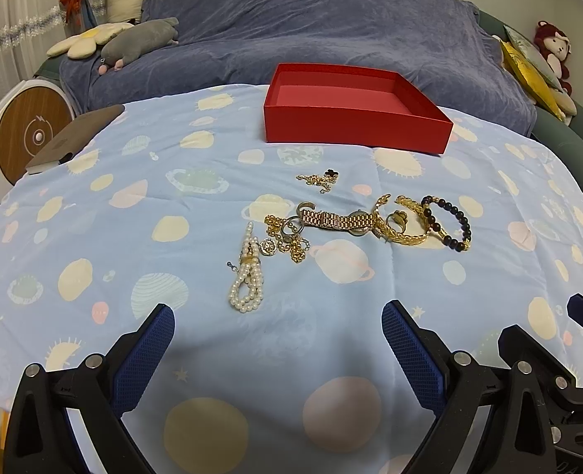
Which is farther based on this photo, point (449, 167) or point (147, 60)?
point (147, 60)

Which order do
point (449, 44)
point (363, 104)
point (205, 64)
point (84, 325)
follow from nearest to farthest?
point (84, 325) < point (363, 104) < point (205, 64) < point (449, 44)

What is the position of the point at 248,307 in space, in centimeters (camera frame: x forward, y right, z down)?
(16.4, -2.8, 4.6)

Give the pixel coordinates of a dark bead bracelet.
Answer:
[450,220]

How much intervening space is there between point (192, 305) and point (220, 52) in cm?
96.8

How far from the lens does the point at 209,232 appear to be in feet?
0.677

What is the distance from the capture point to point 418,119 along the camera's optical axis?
10.17 inches

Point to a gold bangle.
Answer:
[407, 237]

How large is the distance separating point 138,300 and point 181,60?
3.166 feet

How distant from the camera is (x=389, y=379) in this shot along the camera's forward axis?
13.4cm

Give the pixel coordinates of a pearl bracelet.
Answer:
(247, 275)

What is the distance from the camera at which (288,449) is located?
0.352ft

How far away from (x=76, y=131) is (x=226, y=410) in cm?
54.0

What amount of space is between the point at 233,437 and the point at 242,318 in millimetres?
78

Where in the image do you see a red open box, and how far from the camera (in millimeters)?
(355,121), 270 millimeters

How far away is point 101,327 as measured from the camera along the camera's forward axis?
0.144m

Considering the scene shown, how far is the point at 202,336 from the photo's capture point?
5.90 inches

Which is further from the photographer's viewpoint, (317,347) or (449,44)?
(449,44)

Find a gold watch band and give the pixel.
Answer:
[331, 220]

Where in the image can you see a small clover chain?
(320, 180)

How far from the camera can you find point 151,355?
0.083 metres

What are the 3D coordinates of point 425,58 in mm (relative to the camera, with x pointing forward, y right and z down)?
(792, 581, -755)

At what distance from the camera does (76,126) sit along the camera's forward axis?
0.359 metres
